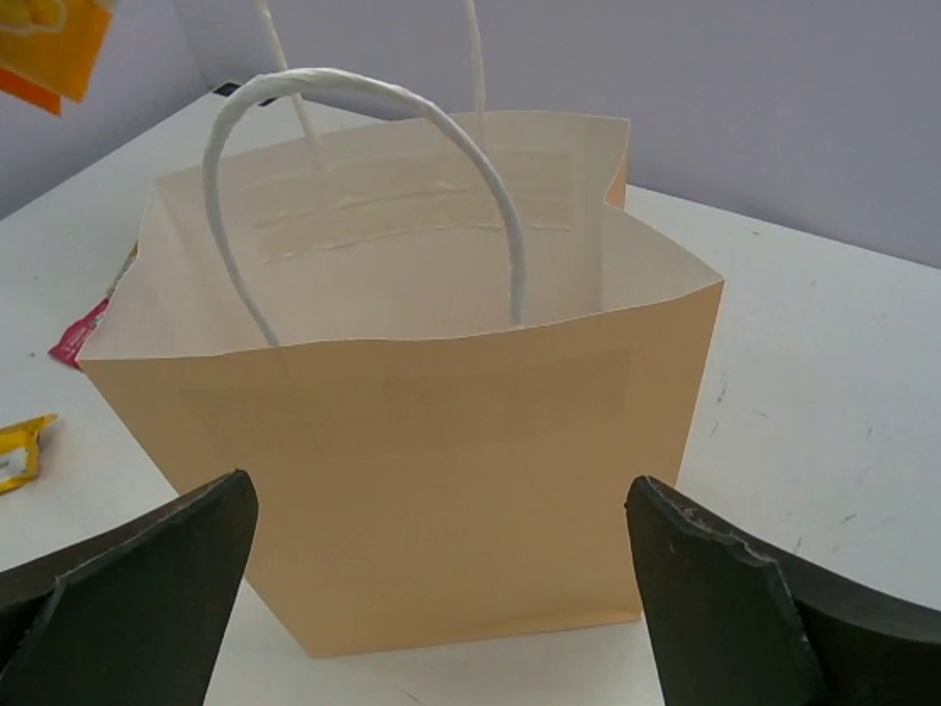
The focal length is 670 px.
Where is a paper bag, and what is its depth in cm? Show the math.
Position in the image: (443, 453)
Edges: (101, 324), (689, 425)
Size in the image = √((689 - 101)² + (425 - 324)²) = 597 px
True size ≈ 21.6 cm
Depth = focal length · true size / size in the image = 670 · 21.6 / 597 = 24.2 cm
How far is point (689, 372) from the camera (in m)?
0.24
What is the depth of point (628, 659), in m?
0.40
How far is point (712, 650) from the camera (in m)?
0.10
